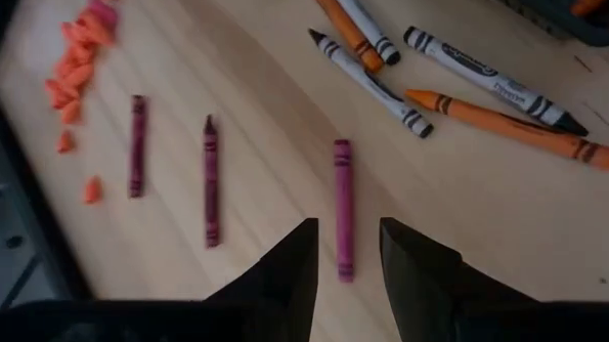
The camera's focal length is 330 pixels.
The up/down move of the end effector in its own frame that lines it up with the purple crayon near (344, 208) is 2.5cm down.
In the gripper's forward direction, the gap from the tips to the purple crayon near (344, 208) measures 7.2cm.
